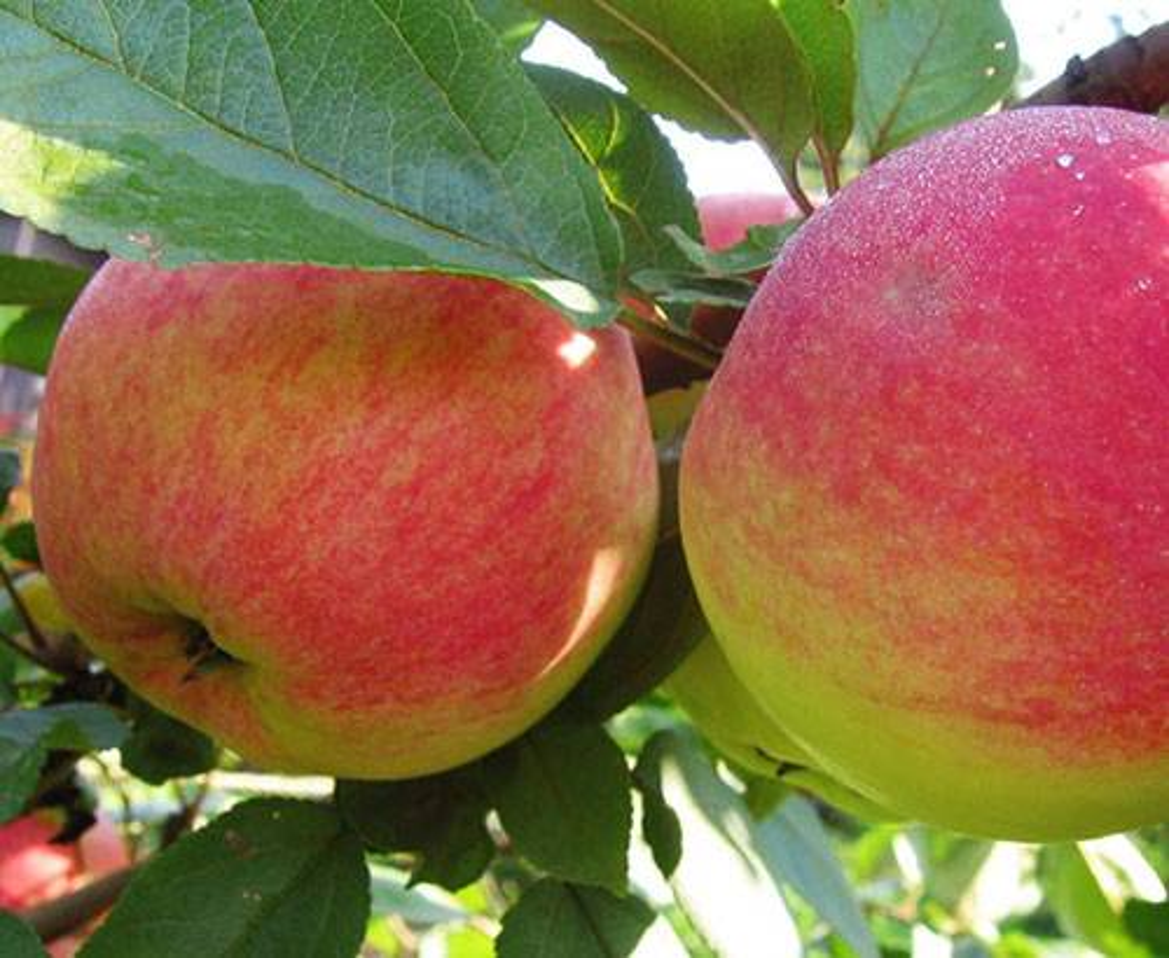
camera-to-point (361,99) distance: 307 mm
range offset the twig seen at (78,905) behind the apple seen at (342,505): 119 mm
the green leaf seen at (625,164) range from camera: 359 mm
